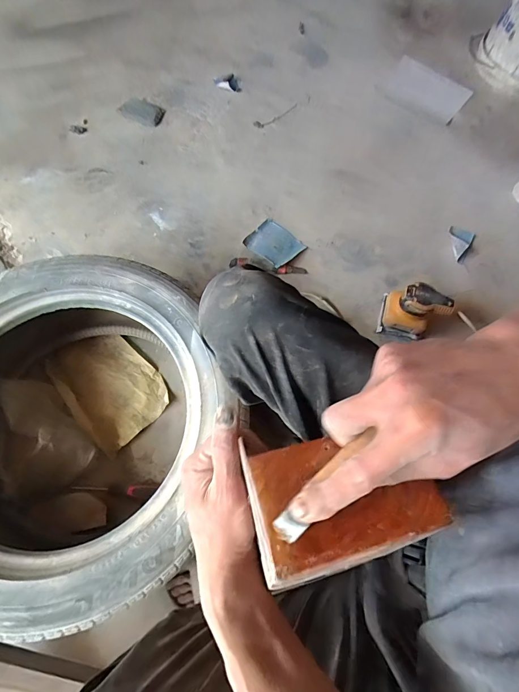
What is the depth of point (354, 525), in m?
0.23
